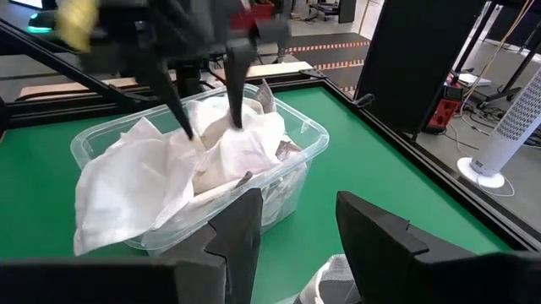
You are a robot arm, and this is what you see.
I'm wondering how far the spot at pixel <320, 84> is from the spot at pixel <394, 262>. I need it in millimetres. Format: JSON

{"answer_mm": 756}

I'm wondering how far the spot at pixel <369, 96> is from the spot at pixel <403, 247>. I need it in millimetres. Format: JSON

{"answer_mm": 671}

I'm wondering how far the spot at pixel <345, 287> is from the spot at pixel <150, 143>. I need it in millimetres. Format: JSON

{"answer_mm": 228}

